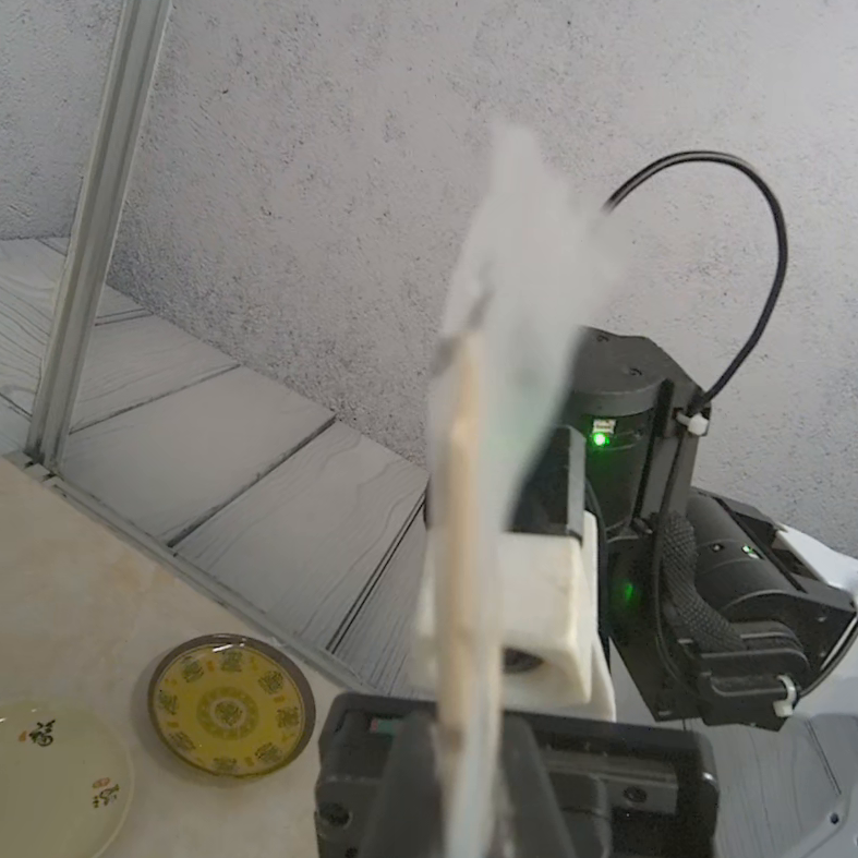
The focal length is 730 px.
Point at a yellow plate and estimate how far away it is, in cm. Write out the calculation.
Position in the image: (232, 709)
Edge pixels: (231, 635), (231, 775)
Size in the image = 775 - 635 = 140 px
Real size ≈ 12.1 cm
Distance from the camera = focal length * real size / size in the image = 730 * 12.1 / 140 = 63.1 cm
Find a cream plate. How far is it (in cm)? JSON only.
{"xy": [14, 790], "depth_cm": 52.9}
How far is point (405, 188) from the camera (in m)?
0.718
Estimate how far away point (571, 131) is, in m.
0.657
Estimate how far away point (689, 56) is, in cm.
61.7
